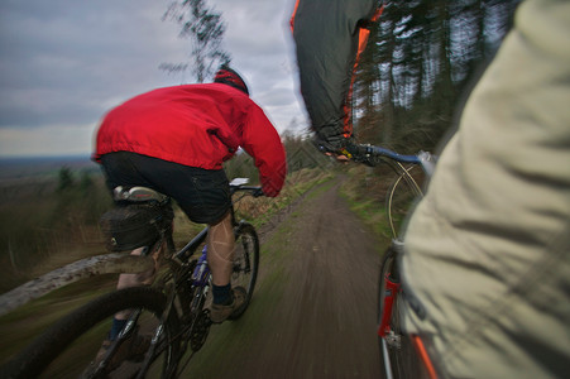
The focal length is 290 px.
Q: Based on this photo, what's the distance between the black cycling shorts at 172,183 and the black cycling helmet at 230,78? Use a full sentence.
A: As the crow flies, the black cycling shorts at 172,183 to the black cycling helmet at 230,78 is 0.75 metres.
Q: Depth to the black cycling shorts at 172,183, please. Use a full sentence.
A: The black cycling shorts at 172,183 appears at a camera distance of 1.29 metres.
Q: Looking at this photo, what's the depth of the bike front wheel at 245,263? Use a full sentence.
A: The camera sees the bike front wheel at 245,263 at a depth of 2.13 metres.
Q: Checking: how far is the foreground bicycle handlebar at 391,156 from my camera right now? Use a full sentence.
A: From the viewpoint of this photo, the foreground bicycle handlebar at 391,156 is 1.24 metres away.
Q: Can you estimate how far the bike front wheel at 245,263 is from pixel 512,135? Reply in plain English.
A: Straight-line distance, pixel 512,135 to the bike front wheel at 245,263: 1.90 metres.
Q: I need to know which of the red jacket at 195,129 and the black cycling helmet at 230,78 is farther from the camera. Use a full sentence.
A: Depth comparison of the red jacket at 195,129 and the black cycling helmet at 230,78: the farther is the black cycling helmet.
